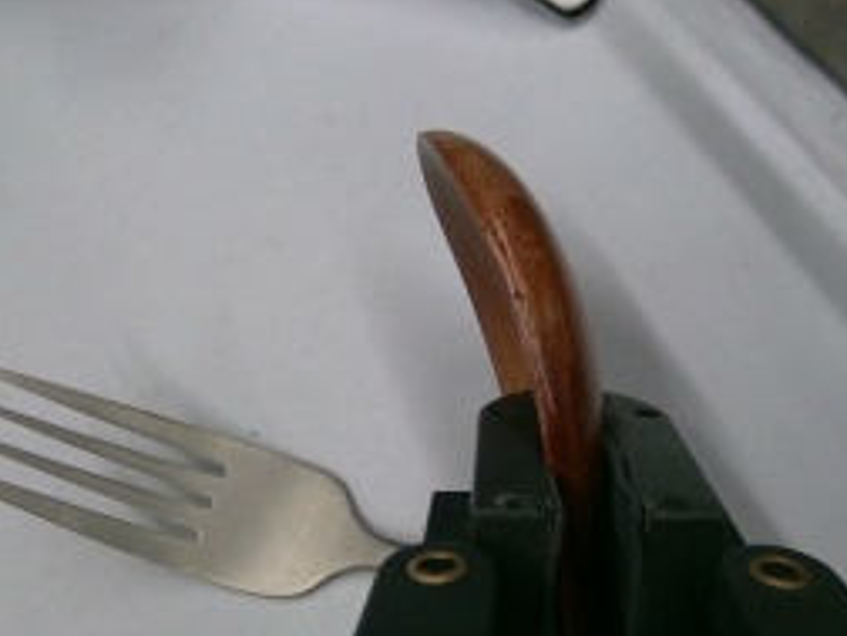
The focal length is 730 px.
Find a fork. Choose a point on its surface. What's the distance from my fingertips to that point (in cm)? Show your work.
Where the fingertips would meet: pixel (551, 439), depth ~ 11.2 cm
Fork: pixel (263, 530), depth ~ 12.0 cm
Ahead = object depth - fingertip depth = 12.0 - 11.2 = 0.8 cm
Right of the fingertips ~ -4.7 cm
Down from the fingertips ~ 1.5 cm
Distance = sqrt(ahead**2 + right**2 + down**2) = sqrt(0.8**2 + (-4.7)**2 + 1.5**2) = 5.0 cm
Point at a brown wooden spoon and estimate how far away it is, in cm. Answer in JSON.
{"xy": [492, 220], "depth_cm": 8.8}
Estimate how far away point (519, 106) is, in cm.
15.1
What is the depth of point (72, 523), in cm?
12.7
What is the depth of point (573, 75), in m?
0.153
